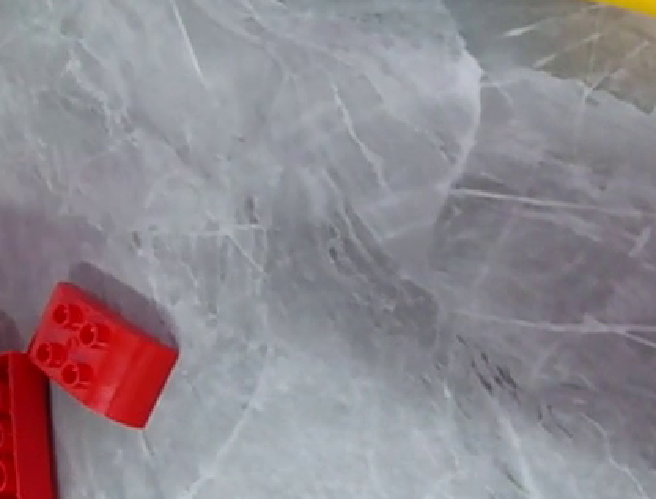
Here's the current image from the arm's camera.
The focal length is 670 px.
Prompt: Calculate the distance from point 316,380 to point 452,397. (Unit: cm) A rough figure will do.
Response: 4 cm

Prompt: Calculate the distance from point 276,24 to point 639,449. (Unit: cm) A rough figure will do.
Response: 20 cm

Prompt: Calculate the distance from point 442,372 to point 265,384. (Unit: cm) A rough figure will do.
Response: 6 cm

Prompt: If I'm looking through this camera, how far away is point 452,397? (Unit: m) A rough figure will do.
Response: 0.20 m

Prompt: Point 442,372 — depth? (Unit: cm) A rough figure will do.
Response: 20 cm

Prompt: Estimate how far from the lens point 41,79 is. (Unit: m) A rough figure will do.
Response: 0.30 m

